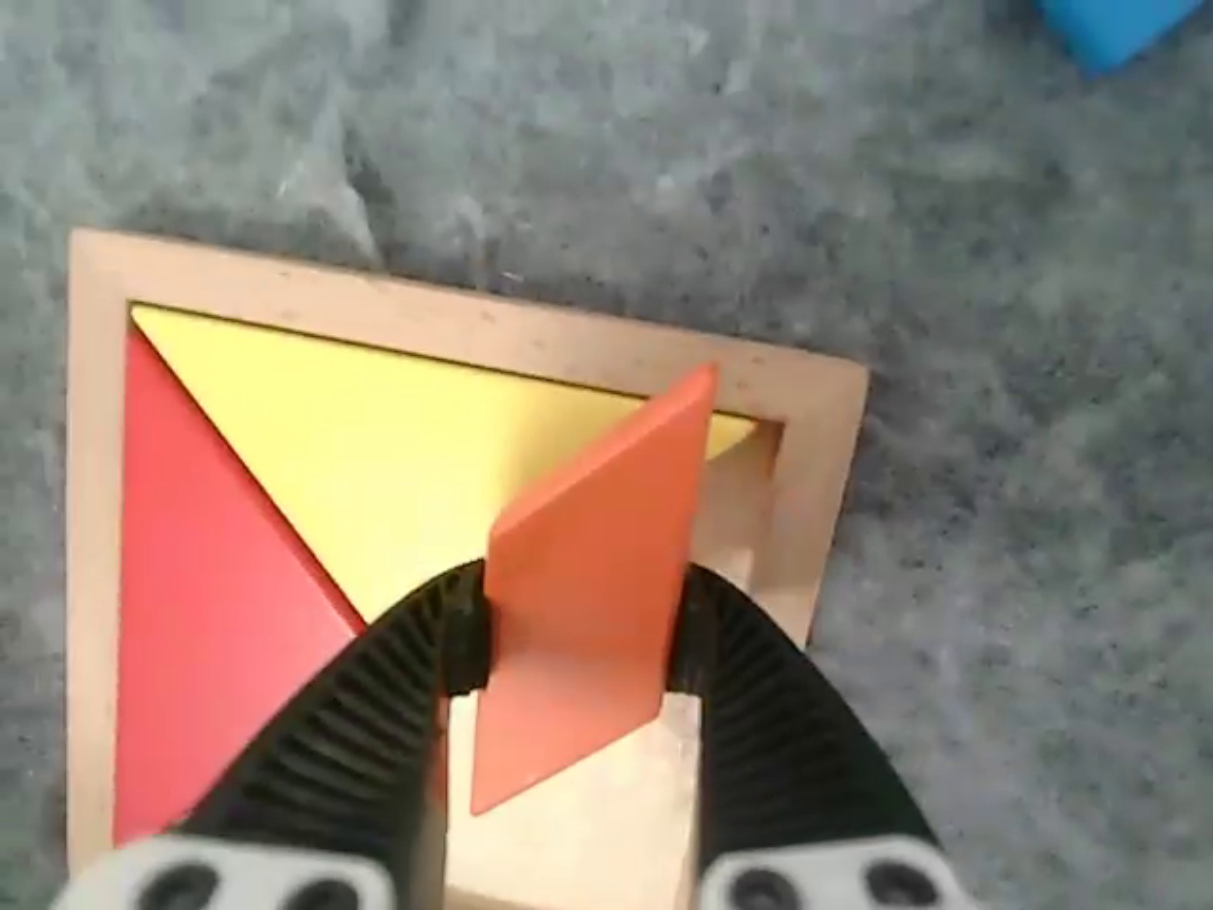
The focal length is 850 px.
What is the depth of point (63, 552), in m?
0.155
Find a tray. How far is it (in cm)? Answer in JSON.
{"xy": [806, 476], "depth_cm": 12.4}
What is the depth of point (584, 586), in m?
0.112
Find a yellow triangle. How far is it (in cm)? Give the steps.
Location: (400, 446)
Endpoints: (341, 591), (387, 350)
Size in the image = √((387 - 341)² + (591 - 350)²) = 245 px
Real size ≈ 4.1 cm
Distance from the camera = focal length · real size / size in the image = 850 · 4.1 / 245 = 14.2 cm
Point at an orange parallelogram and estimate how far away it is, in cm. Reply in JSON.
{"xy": [590, 579], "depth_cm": 11.1}
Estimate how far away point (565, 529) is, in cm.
10.8
